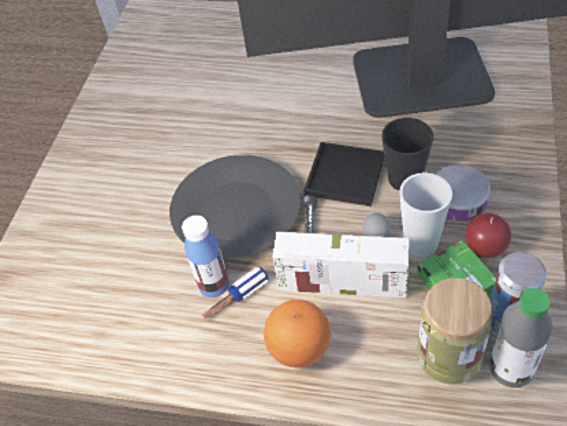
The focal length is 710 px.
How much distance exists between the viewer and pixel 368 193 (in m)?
1.05

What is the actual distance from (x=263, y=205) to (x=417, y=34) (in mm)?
360

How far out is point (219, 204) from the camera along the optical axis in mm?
1068

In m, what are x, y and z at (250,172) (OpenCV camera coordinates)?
(-0.050, -0.062, 1.092)

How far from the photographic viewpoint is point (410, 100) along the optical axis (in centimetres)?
115.7

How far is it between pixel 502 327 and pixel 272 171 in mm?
439

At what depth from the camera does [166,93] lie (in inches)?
48.74

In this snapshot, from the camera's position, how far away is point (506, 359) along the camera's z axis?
2.655 feet

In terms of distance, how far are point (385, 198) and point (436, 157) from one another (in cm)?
11.4

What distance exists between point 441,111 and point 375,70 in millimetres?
144

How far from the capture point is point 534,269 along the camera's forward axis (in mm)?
795

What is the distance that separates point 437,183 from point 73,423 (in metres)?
1.01

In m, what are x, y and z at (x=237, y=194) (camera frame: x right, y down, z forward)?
(-0.070, -0.028, 1.076)

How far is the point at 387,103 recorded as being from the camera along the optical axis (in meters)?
1.16

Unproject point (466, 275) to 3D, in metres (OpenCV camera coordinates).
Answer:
(0.241, 0.082, 0.923)

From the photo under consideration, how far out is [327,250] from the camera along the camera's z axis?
0.90 metres

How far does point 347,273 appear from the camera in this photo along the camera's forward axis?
91.2 centimetres
